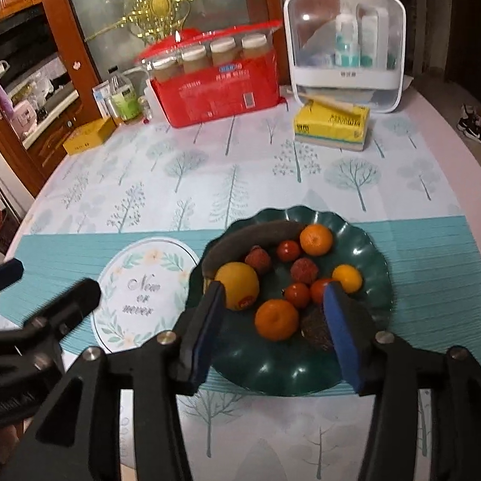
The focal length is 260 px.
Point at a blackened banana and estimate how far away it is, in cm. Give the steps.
Position in the image: (257, 235)
Endpoints: (201, 265), (291, 220)
Span in pixels = √((291 - 201)² + (265 - 220)²) = 101 px
True span ≈ 12.7 cm
Depth = focal length · true span / span in pixels = 260 · 12.7 / 101 = 32.7 cm
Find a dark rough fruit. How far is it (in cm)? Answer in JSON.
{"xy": [317, 329], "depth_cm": 23.6}
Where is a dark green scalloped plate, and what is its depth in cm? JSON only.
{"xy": [282, 370], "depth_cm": 24.1}
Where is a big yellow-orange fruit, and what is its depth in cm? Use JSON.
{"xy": [237, 284], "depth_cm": 27.3}
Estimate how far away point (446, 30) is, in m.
1.888
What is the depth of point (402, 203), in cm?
37.1
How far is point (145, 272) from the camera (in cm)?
35.3
